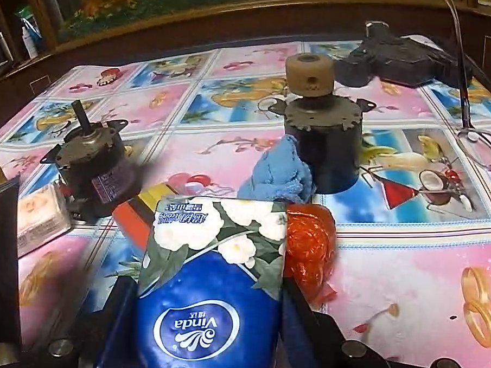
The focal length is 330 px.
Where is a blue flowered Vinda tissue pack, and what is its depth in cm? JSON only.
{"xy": [209, 272], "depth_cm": 11.1}
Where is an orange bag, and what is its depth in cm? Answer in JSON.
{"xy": [310, 251], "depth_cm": 16.3}
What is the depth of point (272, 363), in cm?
9.6
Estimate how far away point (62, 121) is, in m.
0.476
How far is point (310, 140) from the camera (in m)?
0.212
